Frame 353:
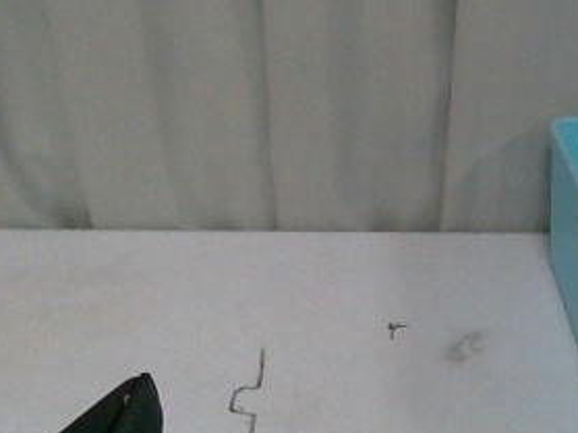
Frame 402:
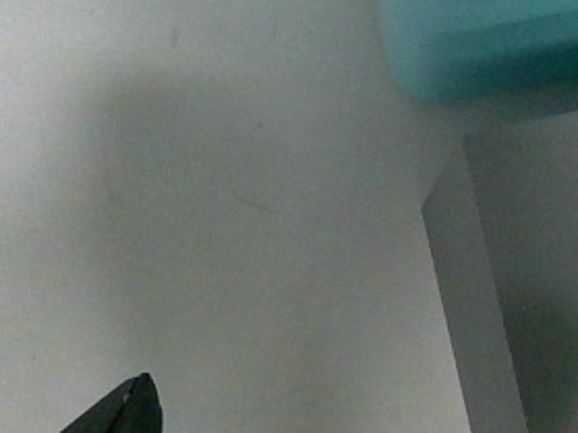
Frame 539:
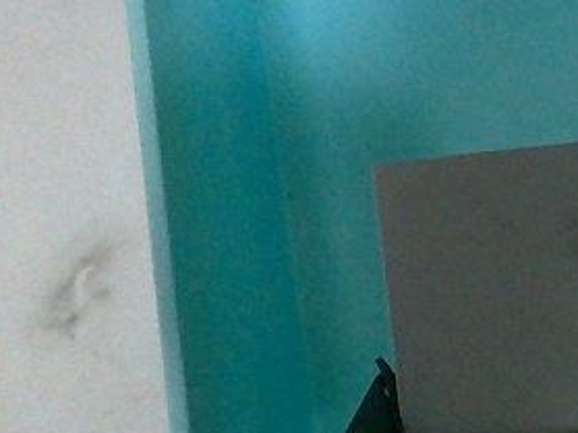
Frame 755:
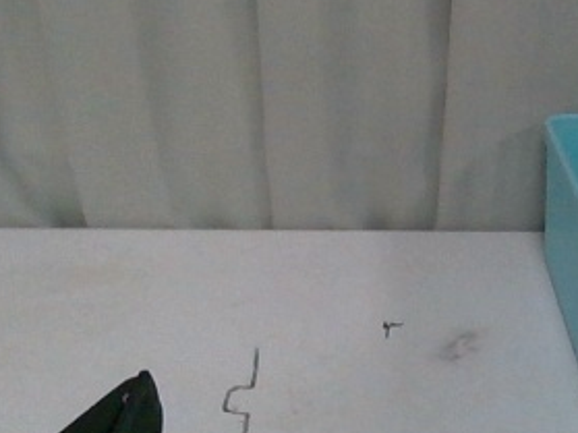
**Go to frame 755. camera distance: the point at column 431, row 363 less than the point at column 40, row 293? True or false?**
true

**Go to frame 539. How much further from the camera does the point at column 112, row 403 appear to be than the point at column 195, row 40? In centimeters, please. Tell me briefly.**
Estimated 6.3 centimetres.

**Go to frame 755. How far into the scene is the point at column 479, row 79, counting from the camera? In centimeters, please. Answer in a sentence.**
I'd say 50.6 centimetres.

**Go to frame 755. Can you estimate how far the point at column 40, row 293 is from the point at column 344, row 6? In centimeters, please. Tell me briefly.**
About 26.8 centimetres apart.

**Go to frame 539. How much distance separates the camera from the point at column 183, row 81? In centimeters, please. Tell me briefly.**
Looks like 18.7 centimetres.

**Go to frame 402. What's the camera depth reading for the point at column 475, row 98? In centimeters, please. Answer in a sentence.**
The camera is 20.3 centimetres from the point at column 475, row 98.

